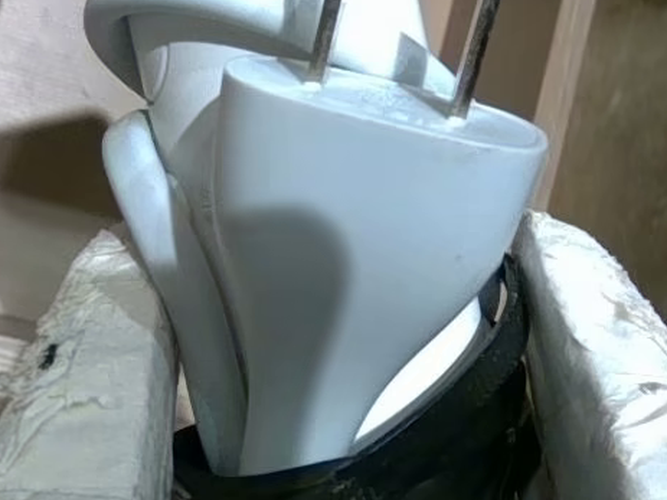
Can you tell me which is farther away, the spot at pixel (600, 198) or the spot at pixel (522, 100)?
[A] the spot at pixel (600, 198)
[B] the spot at pixel (522, 100)
[A] the spot at pixel (600, 198)

please estimate depth for the spot at pixel (0, 268)
[A] 1.7 inches
[B] 3.6 inches
[C] 16.8 inches
[D] 7.8 inches
[C] 16.8 inches

I need the actual distance from the spot at pixel (23, 29) to the spot at pixel (556, 29), not the on-screen one.
[A] 9.5 inches
[B] 4.6 inches
[C] 19.6 inches
[D] 2.3 inches
[A] 9.5 inches

